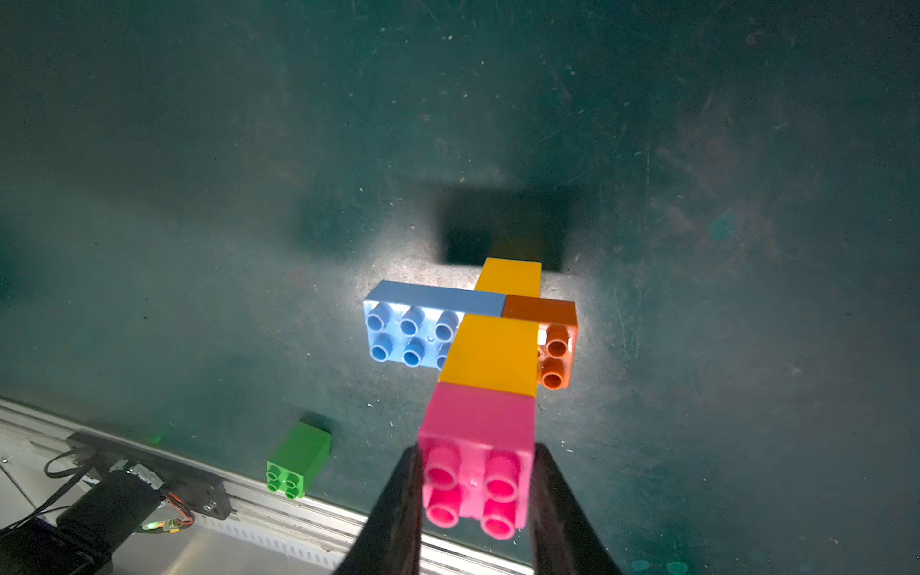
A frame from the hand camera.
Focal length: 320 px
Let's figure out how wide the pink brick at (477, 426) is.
0.030 meters
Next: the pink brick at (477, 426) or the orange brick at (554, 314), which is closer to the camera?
the pink brick
